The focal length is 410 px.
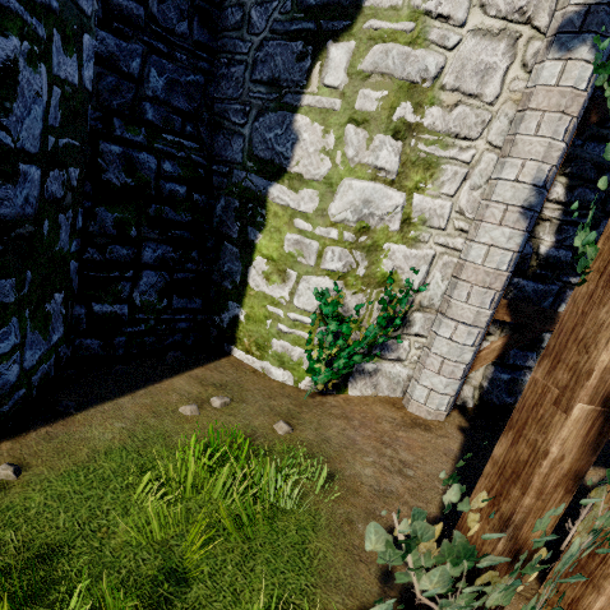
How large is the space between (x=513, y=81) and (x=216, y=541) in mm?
5724

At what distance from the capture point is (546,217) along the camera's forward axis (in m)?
5.79

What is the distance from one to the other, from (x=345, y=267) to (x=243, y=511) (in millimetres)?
3306

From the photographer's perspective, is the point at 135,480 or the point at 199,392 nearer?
the point at 135,480

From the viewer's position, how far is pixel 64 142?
3.81 metres

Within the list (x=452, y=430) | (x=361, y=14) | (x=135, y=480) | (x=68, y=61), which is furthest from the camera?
(x=452, y=430)

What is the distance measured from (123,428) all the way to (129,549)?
1463 millimetres

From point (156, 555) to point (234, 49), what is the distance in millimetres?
6267

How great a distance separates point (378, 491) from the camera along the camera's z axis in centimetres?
417

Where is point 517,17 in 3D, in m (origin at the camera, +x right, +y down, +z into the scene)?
(2.29, -3.13, 4.95)

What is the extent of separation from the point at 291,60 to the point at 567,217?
13.6 feet

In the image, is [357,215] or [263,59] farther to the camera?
[263,59]

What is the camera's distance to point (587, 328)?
2.10 metres

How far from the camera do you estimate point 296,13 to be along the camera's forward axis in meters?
5.34

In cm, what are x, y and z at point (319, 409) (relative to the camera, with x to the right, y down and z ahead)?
(18, 143, 552)

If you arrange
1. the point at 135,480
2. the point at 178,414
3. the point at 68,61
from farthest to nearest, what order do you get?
the point at 178,414
the point at 68,61
the point at 135,480

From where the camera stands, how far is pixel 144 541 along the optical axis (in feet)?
9.29

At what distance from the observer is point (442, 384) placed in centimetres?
559

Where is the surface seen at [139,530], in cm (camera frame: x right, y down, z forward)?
(-127, 174, 292)

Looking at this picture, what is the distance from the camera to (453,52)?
4.94 m

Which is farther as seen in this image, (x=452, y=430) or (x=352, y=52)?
(x=452, y=430)

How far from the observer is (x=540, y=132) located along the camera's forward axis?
4.85m

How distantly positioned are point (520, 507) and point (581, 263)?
1281mm
